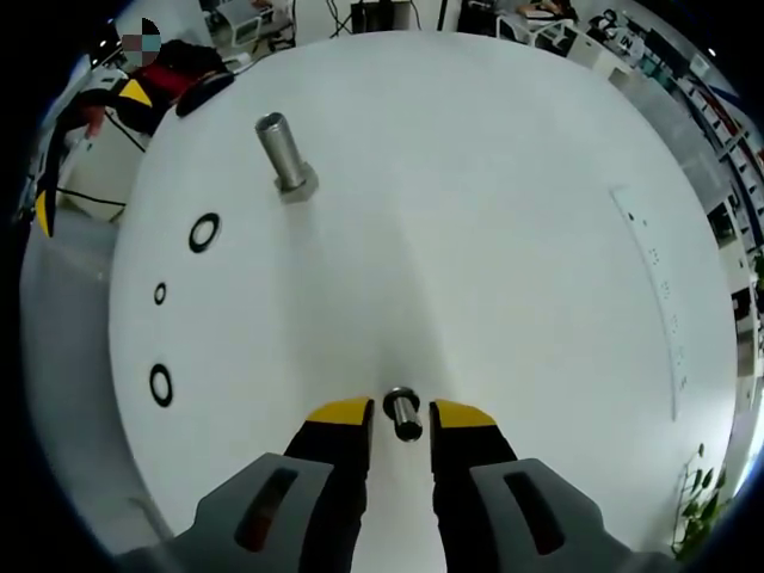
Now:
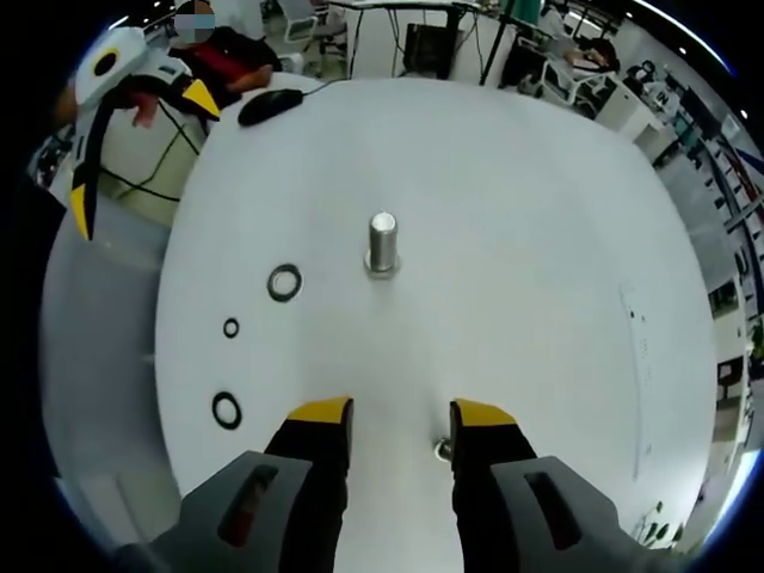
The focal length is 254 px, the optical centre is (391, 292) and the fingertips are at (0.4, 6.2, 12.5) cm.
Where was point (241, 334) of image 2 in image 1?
[167, 297]
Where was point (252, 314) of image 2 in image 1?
[177, 274]
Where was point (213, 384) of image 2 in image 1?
[150, 360]
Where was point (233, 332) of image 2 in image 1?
[161, 298]
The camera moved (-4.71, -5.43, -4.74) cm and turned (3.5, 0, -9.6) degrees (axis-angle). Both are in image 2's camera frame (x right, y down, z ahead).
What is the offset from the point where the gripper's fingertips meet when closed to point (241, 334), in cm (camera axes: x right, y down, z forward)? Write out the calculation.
In image 1: (167, 297)
Lens distortion: too large to triangulate
Estimated depth ≈ 19.4 cm
Right of the camera ≈ -13.3 cm
Down from the camera ≈ 3.7 cm
From the fingertips = (right, down, depth) − fingertips = (-13.3, 3.7, 19.4) − (0.4, 6.2, 12.5) = (-13.7, -2.5, 6.9) cm
If I closed now, would that point be between the fingertips? no
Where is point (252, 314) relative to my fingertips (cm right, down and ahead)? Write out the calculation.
In image 1: (177, 274)
Lens distortion: too large to triangulate
Estimated depth ≈ 20.0 cm
Right of the camera ≈ -12.3 cm
Down from the camera ≈ 2.0 cm
From the fingertips = (right, down, depth) − fingertips = (-12.3, 2.0, 20.0) − (0.4, 6.2, 12.5) = (-12.7, -4.2, 7.5) cm
If I closed now, would that point be between the fingertips? no
